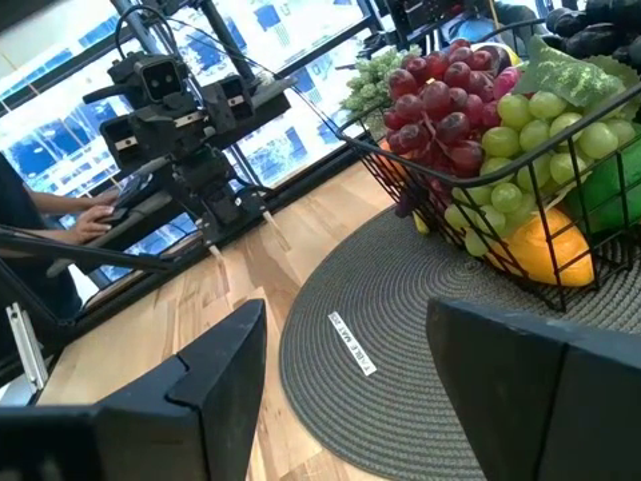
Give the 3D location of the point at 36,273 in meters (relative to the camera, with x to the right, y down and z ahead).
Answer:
(-0.507, 0.058, 0.755)

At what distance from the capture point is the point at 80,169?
10.257 ft

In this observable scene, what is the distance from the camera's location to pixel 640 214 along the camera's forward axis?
272 millimetres

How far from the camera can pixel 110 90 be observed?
22.52 inches

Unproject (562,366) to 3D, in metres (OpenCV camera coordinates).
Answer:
(0.034, 0.018, 0.062)

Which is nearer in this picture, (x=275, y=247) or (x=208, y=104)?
(x=208, y=104)

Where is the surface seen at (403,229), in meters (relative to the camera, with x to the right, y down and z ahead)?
(0.092, -0.013, 0.484)

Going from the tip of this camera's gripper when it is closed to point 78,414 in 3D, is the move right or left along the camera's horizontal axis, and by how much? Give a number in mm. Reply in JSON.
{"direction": "left", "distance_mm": 27}

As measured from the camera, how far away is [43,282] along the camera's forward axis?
76.1 cm

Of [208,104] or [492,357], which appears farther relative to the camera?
[208,104]

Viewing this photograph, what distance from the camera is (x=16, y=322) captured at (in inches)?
25.85

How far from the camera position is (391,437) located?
0.901 ft

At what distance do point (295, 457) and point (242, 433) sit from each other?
247 mm

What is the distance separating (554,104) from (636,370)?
23.2 centimetres

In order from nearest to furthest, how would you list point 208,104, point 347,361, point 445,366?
point 445,366 → point 347,361 → point 208,104

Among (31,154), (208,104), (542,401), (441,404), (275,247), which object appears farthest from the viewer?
(31,154)

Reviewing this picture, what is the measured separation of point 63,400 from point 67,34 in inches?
127.23

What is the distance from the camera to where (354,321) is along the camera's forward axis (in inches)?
15.42

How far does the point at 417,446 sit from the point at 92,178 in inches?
135.57

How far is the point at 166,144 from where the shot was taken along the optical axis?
0.52m

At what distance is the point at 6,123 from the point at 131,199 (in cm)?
265.7

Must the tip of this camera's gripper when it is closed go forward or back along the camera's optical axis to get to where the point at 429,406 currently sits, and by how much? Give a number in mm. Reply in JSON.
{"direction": "forward", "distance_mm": 171}

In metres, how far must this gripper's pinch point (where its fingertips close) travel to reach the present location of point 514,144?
0.21

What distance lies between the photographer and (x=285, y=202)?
0.75 meters

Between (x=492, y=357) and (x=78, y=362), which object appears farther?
(x=78, y=362)

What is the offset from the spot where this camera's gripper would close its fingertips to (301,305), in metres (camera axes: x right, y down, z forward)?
(-0.028, 0.050, 0.348)

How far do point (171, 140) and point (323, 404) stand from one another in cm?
36.0
